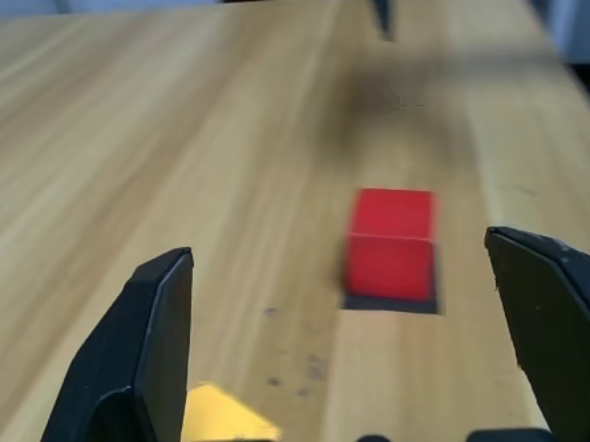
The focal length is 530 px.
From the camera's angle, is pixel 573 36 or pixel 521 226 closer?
pixel 521 226

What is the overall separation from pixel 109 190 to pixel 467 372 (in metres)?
0.270

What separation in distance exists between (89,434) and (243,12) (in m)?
0.711

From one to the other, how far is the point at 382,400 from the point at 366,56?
40.2 centimetres

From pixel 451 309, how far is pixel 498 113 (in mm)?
218

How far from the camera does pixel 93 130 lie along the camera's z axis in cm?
45.7

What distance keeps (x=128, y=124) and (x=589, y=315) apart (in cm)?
43.6

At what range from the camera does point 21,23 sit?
786 mm

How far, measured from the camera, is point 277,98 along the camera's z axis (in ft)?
1.558

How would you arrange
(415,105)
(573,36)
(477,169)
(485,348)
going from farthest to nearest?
(573,36) > (415,105) > (477,169) > (485,348)

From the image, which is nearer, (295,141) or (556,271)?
(556,271)

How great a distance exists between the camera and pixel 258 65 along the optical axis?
54.5 cm

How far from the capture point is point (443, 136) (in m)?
0.394

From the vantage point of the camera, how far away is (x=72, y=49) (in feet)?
2.141

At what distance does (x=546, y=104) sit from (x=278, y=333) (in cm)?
30.4

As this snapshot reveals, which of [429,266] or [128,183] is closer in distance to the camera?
[429,266]

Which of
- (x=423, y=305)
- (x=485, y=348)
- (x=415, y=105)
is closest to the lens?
(x=485, y=348)

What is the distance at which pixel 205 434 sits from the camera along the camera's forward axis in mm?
169

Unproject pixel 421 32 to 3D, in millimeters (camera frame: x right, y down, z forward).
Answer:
(138, -206, 579)

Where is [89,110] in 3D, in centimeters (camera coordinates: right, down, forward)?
(-19.5, -10.5, 49.2)

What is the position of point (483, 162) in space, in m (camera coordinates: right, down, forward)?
(0.128, -0.040, 0.361)

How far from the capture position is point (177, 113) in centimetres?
46.9

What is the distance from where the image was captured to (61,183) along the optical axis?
38.7cm
